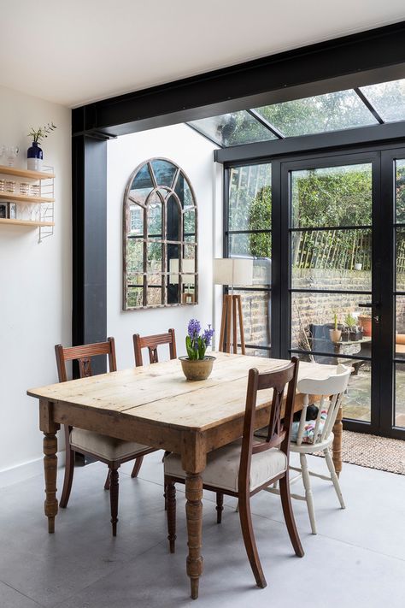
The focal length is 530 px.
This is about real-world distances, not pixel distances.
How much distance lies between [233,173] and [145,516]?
3.35 metres

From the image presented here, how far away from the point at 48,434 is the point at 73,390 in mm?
255

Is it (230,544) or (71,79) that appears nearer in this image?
(230,544)

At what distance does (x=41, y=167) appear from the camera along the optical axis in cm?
355

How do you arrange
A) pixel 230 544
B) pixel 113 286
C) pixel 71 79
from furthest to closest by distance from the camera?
1. pixel 113 286
2. pixel 71 79
3. pixel 230 544

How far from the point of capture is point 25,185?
11.2ft

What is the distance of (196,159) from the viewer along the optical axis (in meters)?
4.82

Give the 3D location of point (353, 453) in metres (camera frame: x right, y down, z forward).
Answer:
(1.13, 1.12, 3.95)

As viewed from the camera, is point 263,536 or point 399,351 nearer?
point 263,536

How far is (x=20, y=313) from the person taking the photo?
11.4 ft

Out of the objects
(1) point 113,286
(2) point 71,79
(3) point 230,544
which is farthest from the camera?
(1) point 113,286

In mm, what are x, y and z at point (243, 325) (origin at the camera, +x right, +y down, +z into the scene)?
(369, 194, 4797)

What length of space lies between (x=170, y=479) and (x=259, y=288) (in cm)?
271

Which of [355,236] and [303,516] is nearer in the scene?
[303,516]

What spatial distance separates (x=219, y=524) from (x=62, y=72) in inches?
107

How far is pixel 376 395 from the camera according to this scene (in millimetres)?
4375

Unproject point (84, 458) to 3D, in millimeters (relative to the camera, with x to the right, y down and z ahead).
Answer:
(-846, 1106, 3771)

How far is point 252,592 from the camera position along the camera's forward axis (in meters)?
2.25

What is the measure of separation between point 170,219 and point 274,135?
1192 mm

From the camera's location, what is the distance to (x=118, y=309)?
4066 mm

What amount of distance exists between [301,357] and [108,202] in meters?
2.17

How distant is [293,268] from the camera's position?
4.77m

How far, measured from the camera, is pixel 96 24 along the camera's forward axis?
8.22ft
